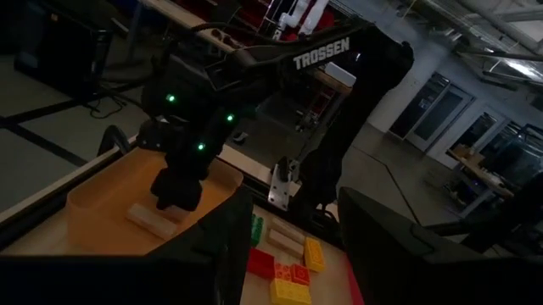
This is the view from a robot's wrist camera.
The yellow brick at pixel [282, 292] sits 0.37 m from the gripper's fingertips.
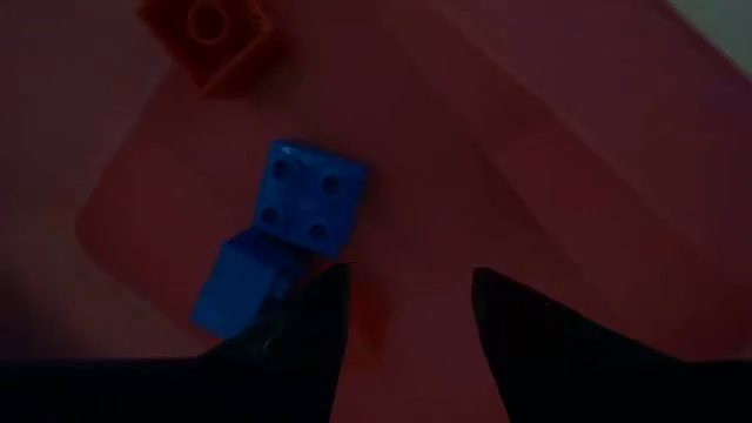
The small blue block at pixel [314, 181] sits 0.04 m from the gripper's fingertips.
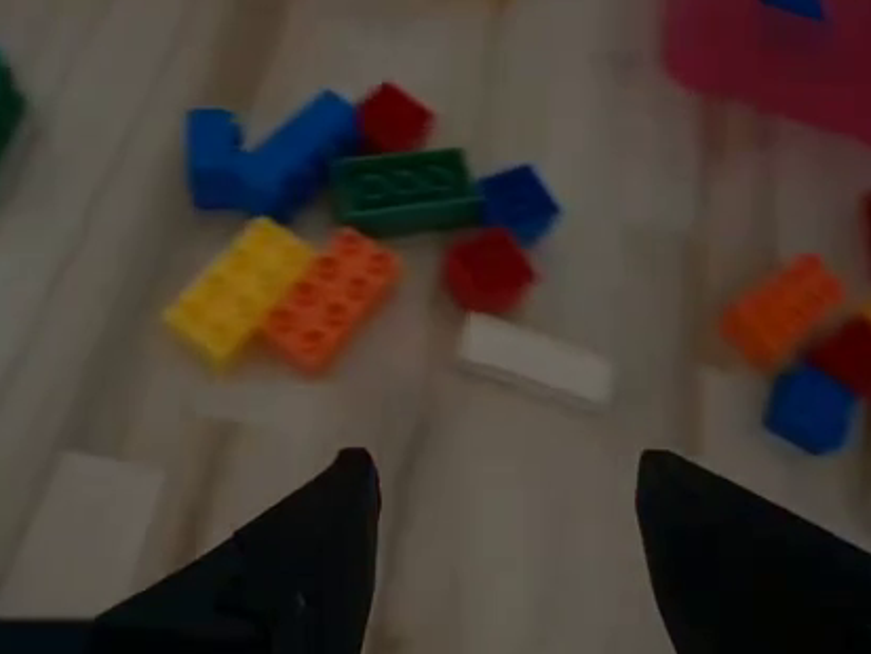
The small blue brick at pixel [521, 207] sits 0.24 m from the gripper's fingertips.
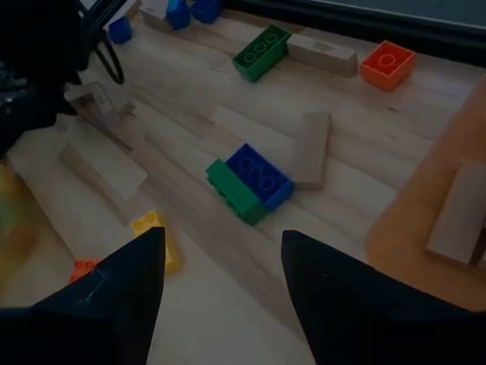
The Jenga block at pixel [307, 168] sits 0.21 m from the gripper's fingertips.
